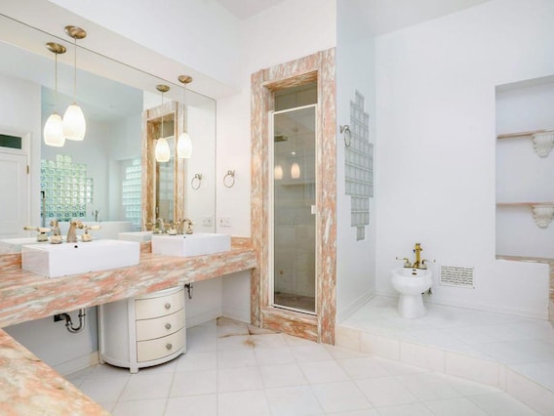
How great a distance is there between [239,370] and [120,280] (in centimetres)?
106

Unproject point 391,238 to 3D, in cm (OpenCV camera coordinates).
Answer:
(131, 35, 373)

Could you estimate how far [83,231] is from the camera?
2.33m

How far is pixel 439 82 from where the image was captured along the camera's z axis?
11.3 ft

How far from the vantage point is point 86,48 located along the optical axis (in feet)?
7.47

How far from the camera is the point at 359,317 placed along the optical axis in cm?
297

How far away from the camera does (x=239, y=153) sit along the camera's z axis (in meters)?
3.29

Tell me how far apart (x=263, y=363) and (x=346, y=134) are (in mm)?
2049

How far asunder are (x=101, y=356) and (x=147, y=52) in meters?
2.34

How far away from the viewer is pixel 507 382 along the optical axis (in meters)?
2.09

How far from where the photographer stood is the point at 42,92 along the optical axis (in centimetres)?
215

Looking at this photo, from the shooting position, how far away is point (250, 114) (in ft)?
10.5

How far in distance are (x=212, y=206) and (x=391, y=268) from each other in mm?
2142

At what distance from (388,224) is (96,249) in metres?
3.00

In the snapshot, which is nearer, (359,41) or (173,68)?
(173,68)

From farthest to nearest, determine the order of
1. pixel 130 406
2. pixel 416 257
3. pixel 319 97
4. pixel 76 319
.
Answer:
pixel 416 257 > pixel 319 97 > pixel 76 319 > pixel 130 406

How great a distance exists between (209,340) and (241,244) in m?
0.94

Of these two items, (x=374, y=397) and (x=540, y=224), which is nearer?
(x=374, y=397)

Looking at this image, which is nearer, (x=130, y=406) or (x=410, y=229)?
(x=130, y=406)

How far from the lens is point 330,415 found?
5.99 ft

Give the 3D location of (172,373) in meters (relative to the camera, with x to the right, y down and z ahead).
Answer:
(-0.75, 1.17, 2.24)

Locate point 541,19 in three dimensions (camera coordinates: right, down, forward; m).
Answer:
(2.40, -1.72, 3.02)

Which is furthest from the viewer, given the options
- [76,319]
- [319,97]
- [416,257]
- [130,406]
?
[416,257]
